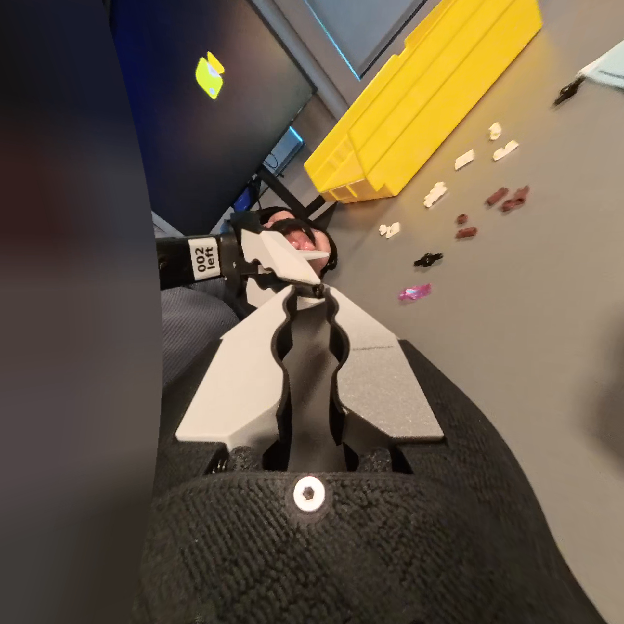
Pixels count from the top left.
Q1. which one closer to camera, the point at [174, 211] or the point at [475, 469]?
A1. point at [475, 469]

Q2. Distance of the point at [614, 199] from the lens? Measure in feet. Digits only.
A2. 0.4

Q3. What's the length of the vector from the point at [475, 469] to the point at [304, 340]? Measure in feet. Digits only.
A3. 0.8

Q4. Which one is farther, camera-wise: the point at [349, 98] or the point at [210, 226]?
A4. point at [349, 98]

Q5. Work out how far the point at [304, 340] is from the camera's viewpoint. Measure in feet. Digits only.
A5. 1.0

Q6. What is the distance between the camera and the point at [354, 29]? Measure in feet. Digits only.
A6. 7.2

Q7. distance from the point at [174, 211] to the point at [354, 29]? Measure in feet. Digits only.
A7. 7.0

